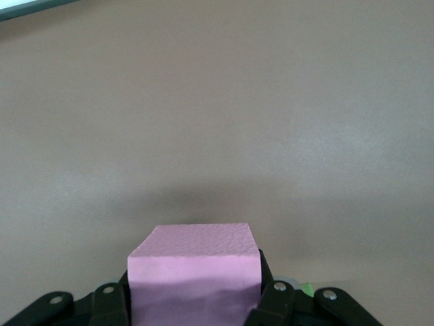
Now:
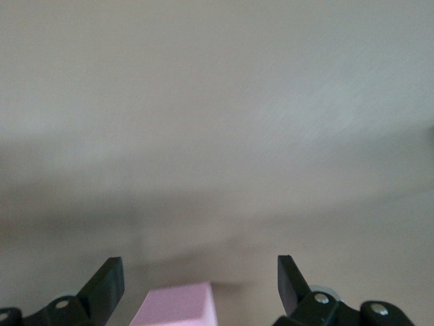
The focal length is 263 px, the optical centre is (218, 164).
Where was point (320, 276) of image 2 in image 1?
out of view
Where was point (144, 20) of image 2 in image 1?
[26, 185]
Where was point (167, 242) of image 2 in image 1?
out of view
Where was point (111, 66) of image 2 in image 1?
[0, 218]
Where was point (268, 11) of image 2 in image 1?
[113, 187]
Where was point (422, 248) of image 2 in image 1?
out of view
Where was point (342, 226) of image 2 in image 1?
out of view
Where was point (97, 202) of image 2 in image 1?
out of view
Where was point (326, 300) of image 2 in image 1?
on the gripper
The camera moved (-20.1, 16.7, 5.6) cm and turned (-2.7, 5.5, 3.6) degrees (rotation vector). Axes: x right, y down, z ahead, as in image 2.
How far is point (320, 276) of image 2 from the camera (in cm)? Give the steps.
In image 1: out of view, so can't triangulate
Depth ≈ 24.7 cm
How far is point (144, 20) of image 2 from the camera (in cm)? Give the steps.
In image 1: (26, 185)
Lens distortion: small
With the camera's turn undone = (26, 185) rotated by (2.7, -5.5, -3.6) degrees = (-13, 187)
Shift in y = 187 − 20 = 167 px
Pixels from centre = 187 − 164 = 23 px
Depth = (focal length × move down − pixels from centre × move ahead) / shift = (263 × 16.7 − 23 × 5.6) / 167 = (4392.1 − 128.8) / 167 = 4263.3 / 167 = 25.5 cm
